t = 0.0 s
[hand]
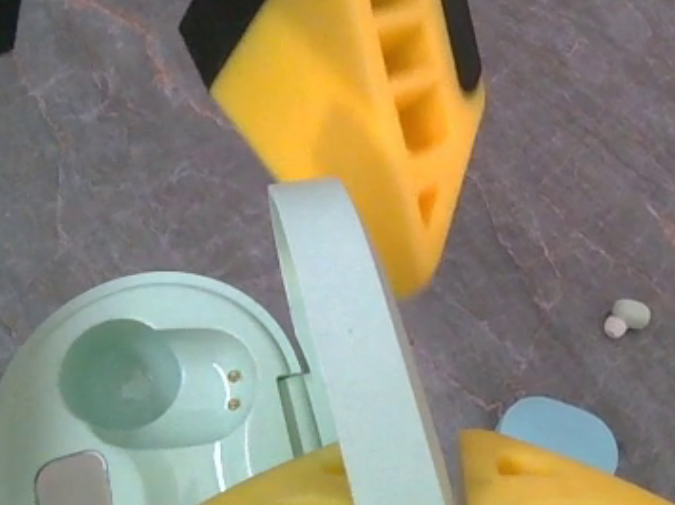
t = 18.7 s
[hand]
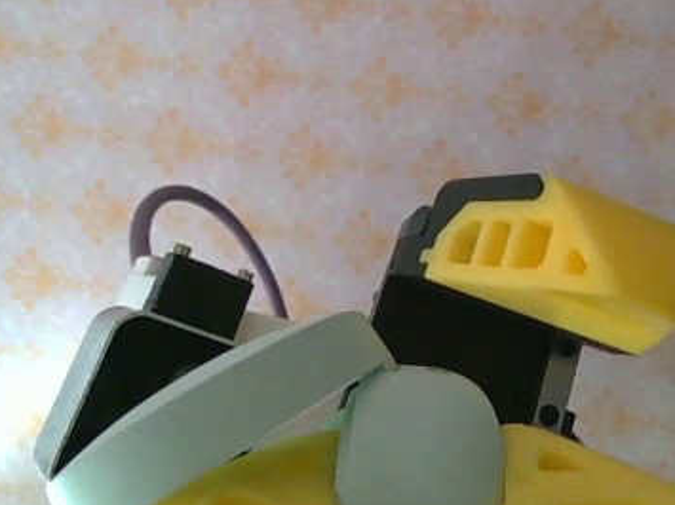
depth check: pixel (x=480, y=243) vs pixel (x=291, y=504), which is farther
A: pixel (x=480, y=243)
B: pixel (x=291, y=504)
A: pixel (x=480, y=243)
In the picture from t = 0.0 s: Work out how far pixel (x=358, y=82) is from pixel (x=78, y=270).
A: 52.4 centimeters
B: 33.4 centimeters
B: 33.4 centimeters
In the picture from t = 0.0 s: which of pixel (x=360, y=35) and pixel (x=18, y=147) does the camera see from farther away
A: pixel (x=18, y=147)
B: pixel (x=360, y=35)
A: pixel (x=18, y=147)
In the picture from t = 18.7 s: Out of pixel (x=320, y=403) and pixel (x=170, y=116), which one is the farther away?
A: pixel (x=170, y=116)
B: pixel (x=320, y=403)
A: pixel (x=170, y=116)
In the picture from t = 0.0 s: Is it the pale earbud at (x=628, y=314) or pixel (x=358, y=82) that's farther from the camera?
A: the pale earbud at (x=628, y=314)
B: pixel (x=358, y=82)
A: the pale earbud at (x=628, y=314)
